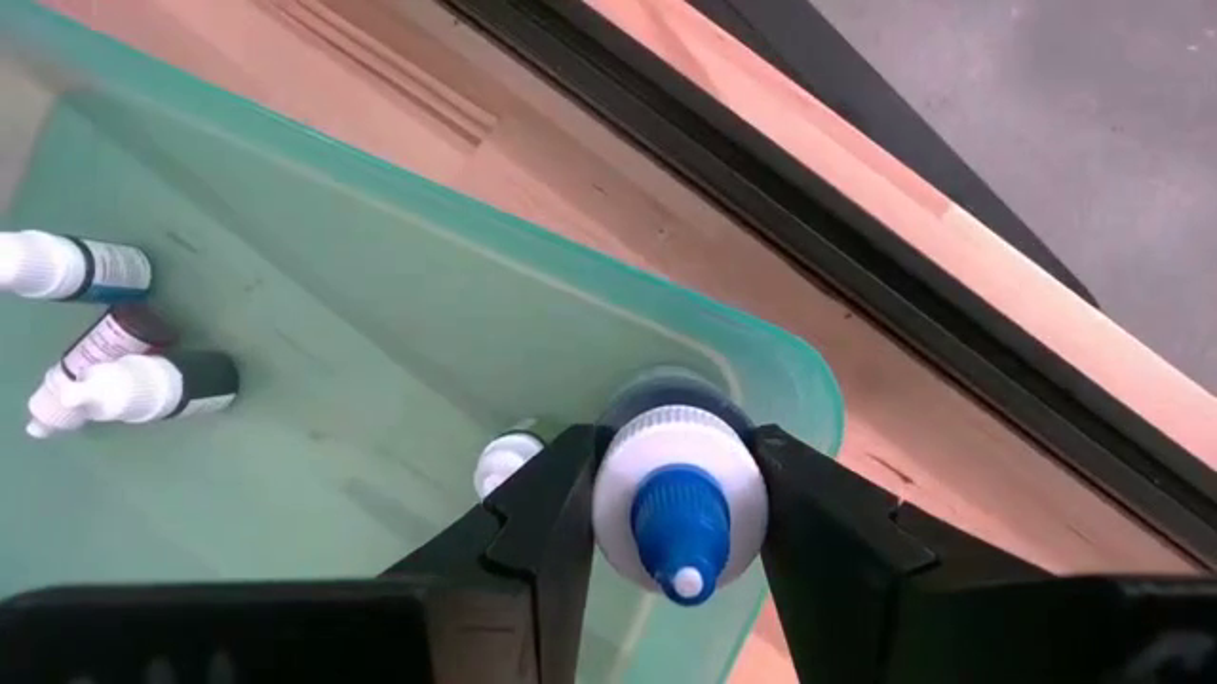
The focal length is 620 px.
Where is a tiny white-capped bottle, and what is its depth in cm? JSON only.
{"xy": [57, 266], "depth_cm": 16.2}
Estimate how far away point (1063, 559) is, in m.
0.184
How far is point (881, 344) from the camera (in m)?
0.183
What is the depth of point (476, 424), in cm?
19.1
